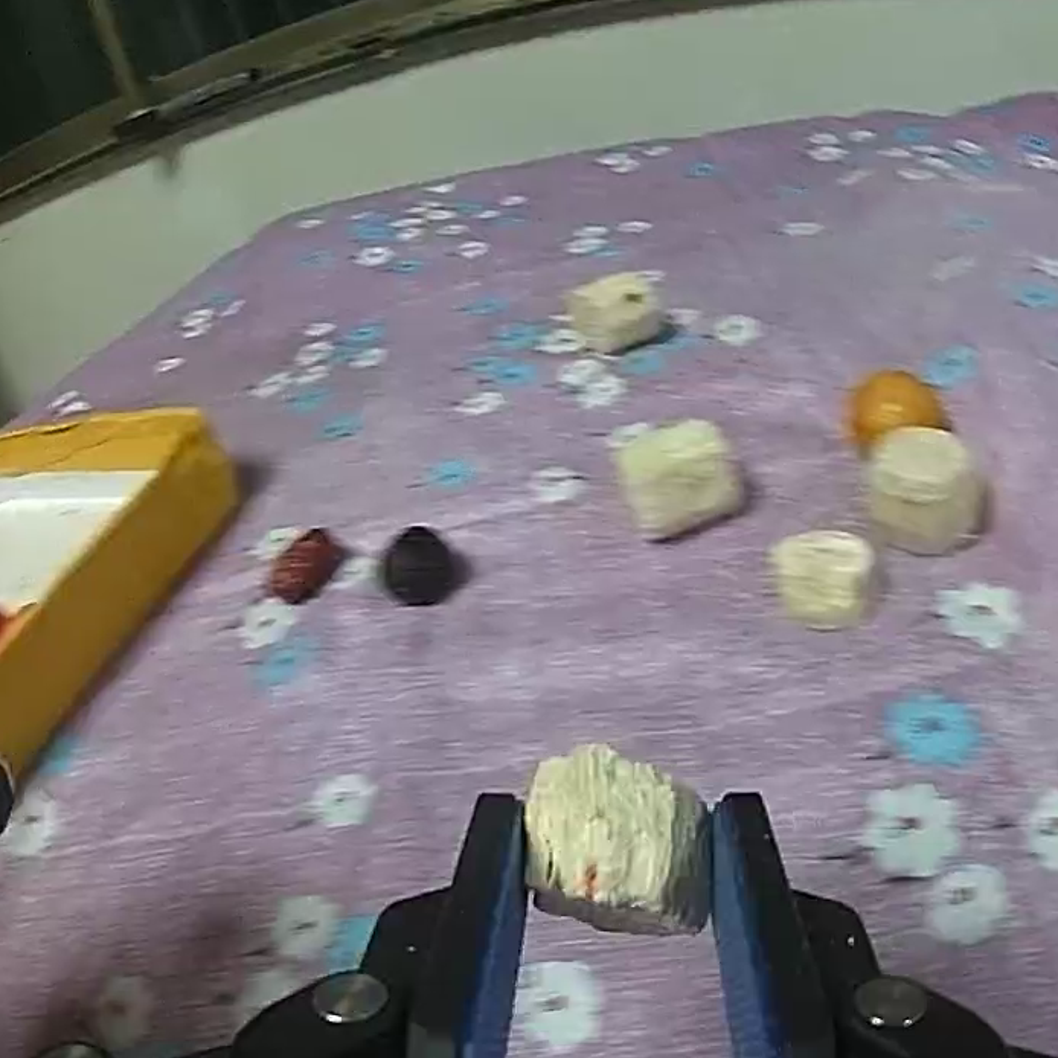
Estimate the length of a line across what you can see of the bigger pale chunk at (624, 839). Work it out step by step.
Physical size: about 2.1 cm
Edge pixels: (528, 839), (706, 839)
Size in pixels = 706 - 528 = 178 px
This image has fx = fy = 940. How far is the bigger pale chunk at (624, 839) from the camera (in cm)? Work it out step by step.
Distance = focal length * physical size / size in pixels = 940 * 2.1 / 178 = 11.1 cm
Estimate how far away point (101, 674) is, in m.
0.30
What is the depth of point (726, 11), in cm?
110.1
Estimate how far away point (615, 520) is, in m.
0.30
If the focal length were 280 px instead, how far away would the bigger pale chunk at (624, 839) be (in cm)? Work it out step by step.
Distance = focal length * physical size / size in pixels = 280 * 2.1 / 178 = 3.3 cm
